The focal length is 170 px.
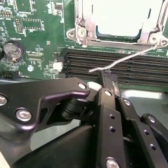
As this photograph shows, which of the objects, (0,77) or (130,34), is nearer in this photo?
(130,34)

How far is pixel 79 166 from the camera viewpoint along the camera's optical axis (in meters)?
0.07

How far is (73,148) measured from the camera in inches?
2.84

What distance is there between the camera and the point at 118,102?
12.3 cm

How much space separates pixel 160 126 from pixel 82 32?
0.11 meters

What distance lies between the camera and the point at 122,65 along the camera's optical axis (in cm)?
19.1

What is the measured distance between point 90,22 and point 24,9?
0.07 metres

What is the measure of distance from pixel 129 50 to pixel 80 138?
129 millimetres

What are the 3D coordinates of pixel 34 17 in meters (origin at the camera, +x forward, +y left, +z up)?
(0.178, 0.049, 0.066)

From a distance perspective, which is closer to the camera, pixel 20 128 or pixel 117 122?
pixel 20 128

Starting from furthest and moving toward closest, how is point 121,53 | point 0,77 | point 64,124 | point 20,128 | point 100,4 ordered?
point 0,77, point 121,53, point 100,4, point 64,124, point 20,128

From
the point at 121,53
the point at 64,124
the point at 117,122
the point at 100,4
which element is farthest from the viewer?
the point at 121,53

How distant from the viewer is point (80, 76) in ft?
0.68

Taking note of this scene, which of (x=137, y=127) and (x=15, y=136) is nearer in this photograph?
(x=15, y=136)

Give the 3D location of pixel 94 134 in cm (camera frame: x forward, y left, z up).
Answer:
(8.2, -0.5, -2.4)

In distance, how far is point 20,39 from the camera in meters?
0.20

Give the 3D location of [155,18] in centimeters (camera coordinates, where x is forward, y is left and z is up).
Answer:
(15.4, -6.4, 5.8)

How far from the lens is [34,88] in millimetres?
92

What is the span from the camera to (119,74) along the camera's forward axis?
7.81 inches

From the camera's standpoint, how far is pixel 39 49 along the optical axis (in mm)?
199

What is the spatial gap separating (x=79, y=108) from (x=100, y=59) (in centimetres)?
9.2

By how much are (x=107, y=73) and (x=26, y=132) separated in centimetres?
10.0

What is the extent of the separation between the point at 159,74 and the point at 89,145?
0.14 metres
